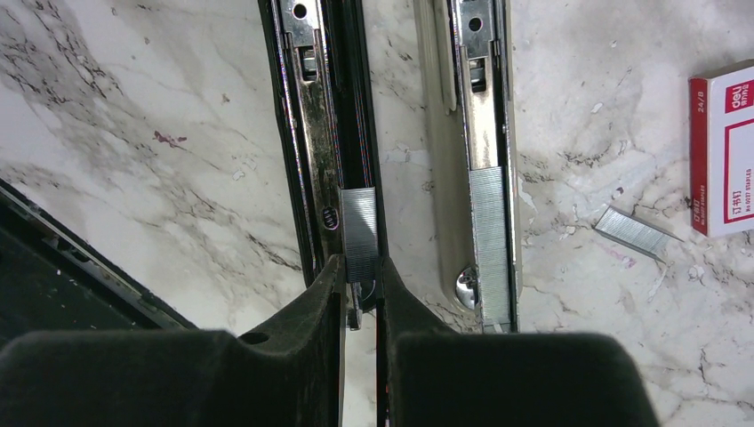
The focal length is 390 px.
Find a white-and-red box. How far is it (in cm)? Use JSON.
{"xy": [724, 86], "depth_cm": 14.0}
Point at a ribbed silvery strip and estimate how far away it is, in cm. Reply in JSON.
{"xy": [356, 197], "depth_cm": 13.9}
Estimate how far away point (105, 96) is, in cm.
16.2
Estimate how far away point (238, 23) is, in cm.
14.9
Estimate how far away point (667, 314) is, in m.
0.19
